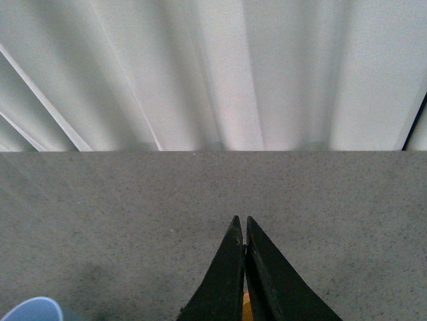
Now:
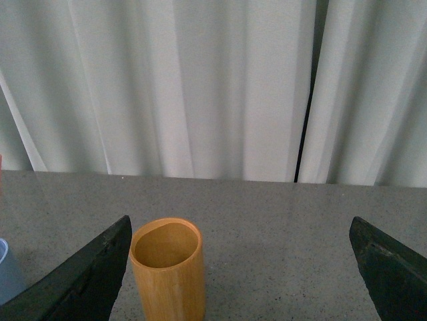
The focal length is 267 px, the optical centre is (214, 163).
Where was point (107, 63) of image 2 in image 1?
[131, 13]
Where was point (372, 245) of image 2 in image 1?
on the gripper
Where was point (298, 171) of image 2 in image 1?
[412, 133]
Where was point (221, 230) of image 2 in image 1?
[314, 237]
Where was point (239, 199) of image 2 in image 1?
[331, 184]
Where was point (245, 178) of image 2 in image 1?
[334, 147]
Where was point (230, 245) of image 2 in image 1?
[330, 263]
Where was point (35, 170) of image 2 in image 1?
[80, 150]
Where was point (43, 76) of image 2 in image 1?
[55, 43]
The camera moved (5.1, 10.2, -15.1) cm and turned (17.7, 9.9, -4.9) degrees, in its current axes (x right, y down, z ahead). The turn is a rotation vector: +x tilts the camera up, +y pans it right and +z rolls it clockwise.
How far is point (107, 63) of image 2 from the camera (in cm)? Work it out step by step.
Match in image 1: (131, 13)
Lens distortion: small
Corrected for the turn = (131, 13) rotated by (-17.7, -9.9, 4.9) degrees = (100, 95)
Parallax in y = 95 - 63 = 32 px
Pixels from centre = 95 - 163 = -68 px
Depth = (focal length · move down - pixels from centre · move ahead) / parallax = (267 · 10.2 - (-68) · (-15.1)) / 32 = (2723.4 - 1026.8) / 32 = 1696.6 / 32 = 53.0 cm
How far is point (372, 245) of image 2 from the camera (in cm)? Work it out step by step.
Match in image 1: it moves with the camera, so can't triangulate
Depth ≈ 8.6 cm
